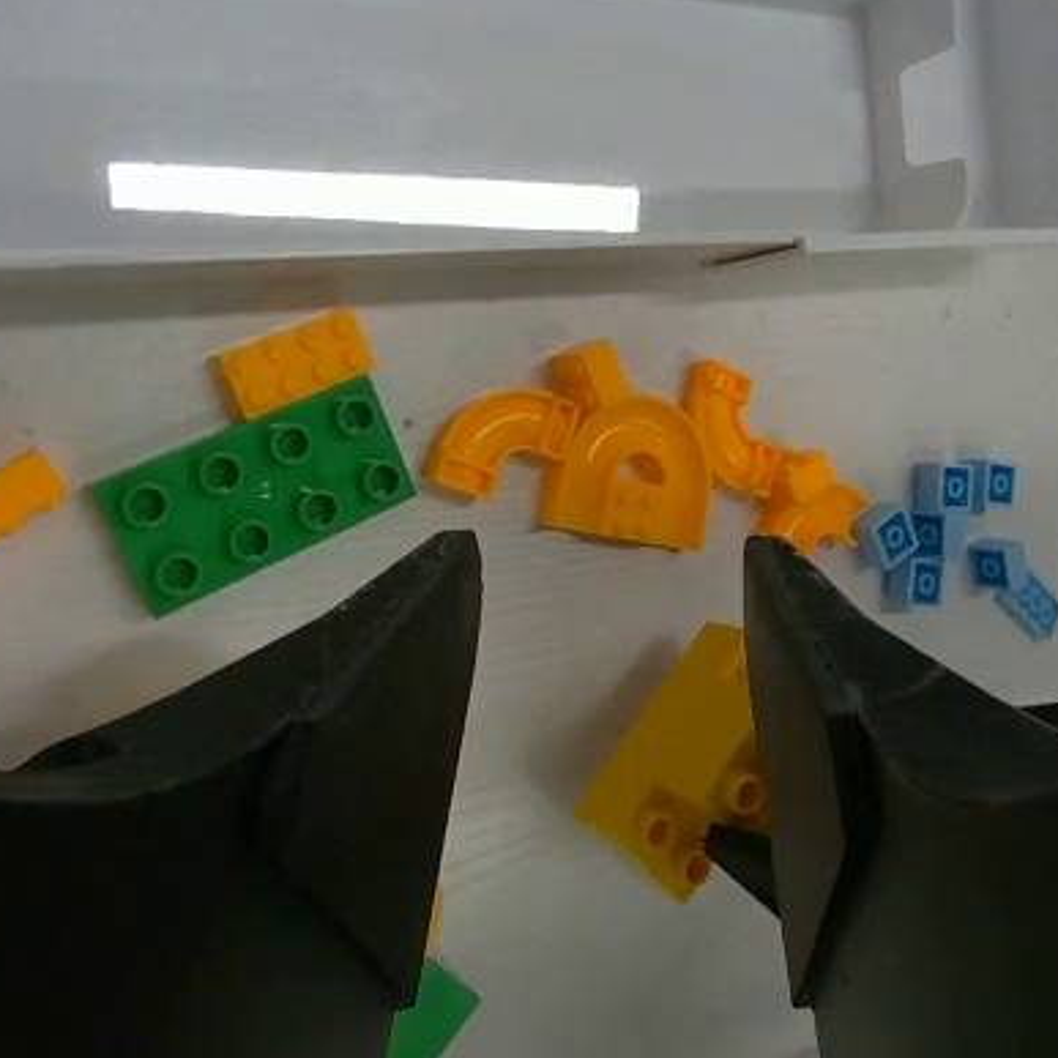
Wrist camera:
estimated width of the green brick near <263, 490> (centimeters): 3.0
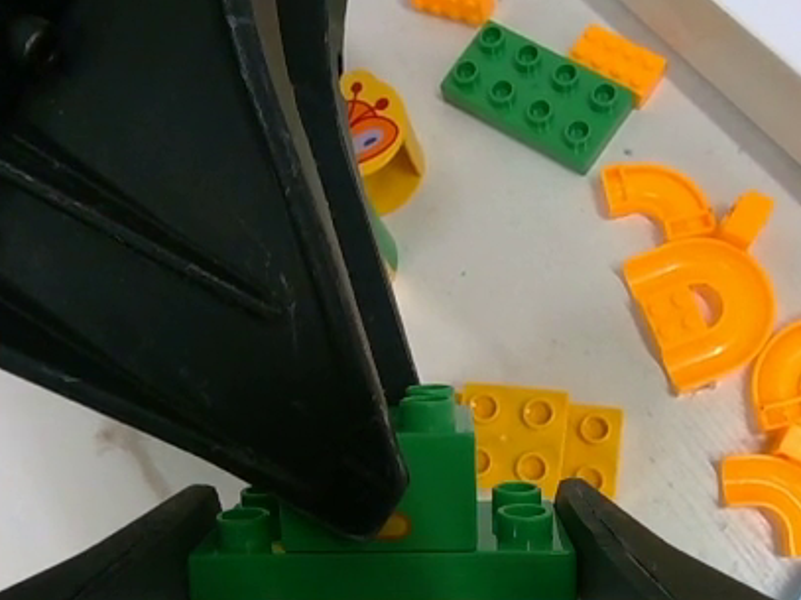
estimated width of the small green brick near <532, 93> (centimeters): 3.4
